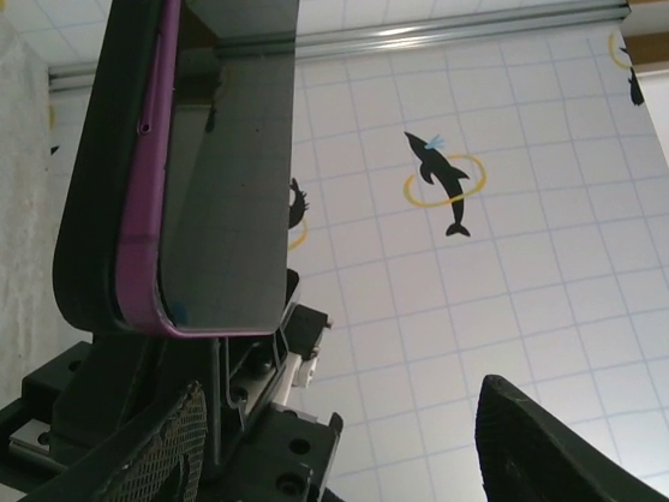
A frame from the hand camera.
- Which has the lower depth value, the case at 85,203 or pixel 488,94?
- the case at 85,203
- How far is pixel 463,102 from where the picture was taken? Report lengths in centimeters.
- around 76.8 cm
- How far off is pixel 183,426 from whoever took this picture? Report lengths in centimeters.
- around 8.3 cm
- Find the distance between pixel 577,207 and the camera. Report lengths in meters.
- around 0.741 m
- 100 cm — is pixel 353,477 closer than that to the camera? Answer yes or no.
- yes
